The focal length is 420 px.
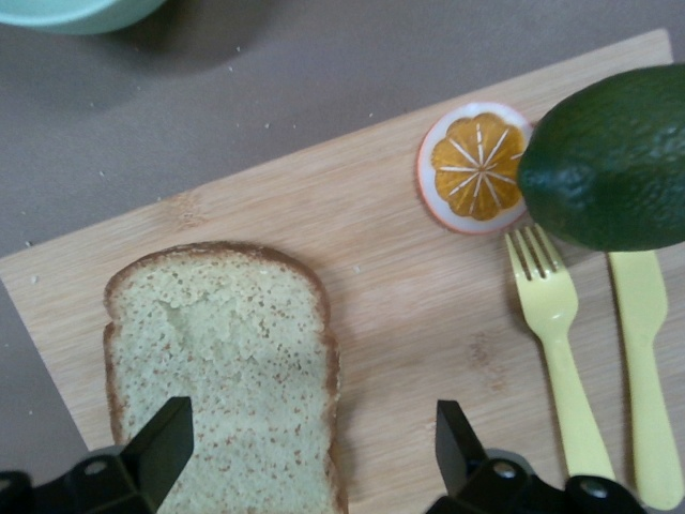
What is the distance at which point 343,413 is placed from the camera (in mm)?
215

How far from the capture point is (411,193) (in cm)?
19.3

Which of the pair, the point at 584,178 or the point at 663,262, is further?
the point at 663,262

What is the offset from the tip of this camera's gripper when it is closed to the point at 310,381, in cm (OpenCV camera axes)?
(-0.5, -0.2, 2.9)

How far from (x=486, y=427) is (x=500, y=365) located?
0.115ft

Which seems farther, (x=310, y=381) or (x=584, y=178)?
(x=310, y=381)

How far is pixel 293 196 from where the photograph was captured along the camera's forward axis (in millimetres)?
194

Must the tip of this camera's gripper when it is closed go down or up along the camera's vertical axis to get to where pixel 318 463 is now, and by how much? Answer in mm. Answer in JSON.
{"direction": "down", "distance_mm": 40}

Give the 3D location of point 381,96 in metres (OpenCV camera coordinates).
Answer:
(0.017, -0.078, 0.198)

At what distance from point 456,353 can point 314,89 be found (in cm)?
14.7

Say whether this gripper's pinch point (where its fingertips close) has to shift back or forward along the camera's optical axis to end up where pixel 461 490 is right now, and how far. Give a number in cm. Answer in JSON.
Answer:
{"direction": "back", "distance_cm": 7.0}

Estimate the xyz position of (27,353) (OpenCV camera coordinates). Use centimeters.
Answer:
(-17.2, 5.1, 22.1)

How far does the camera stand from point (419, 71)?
19.6 centimetres

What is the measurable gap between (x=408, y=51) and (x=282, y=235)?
105mm

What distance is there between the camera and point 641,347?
0.665 ft

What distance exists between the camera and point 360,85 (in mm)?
197

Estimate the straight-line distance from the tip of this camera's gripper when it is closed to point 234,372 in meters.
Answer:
0.051

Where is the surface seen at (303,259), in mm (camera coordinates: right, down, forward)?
(-20, 0, 199)

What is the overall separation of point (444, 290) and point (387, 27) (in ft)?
0.418

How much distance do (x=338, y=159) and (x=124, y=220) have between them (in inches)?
4.16

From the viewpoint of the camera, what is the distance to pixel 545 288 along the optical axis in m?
0.193

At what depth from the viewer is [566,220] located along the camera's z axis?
0.154 m

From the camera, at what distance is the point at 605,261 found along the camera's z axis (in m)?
0.198

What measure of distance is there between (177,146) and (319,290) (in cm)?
10.0

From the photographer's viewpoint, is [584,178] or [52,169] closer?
[584,178]
